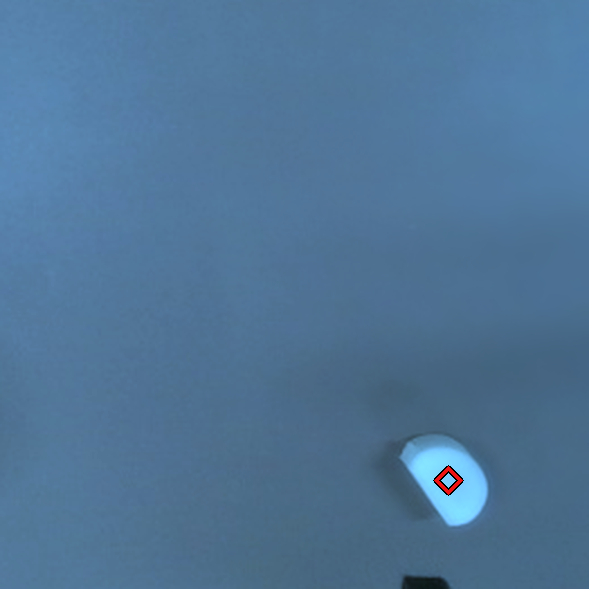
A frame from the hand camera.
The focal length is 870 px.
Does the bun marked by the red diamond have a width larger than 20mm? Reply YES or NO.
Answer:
YES.
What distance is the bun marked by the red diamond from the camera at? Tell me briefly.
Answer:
It's 601mm away.
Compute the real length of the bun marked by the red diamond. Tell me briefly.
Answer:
It's 65mm long.
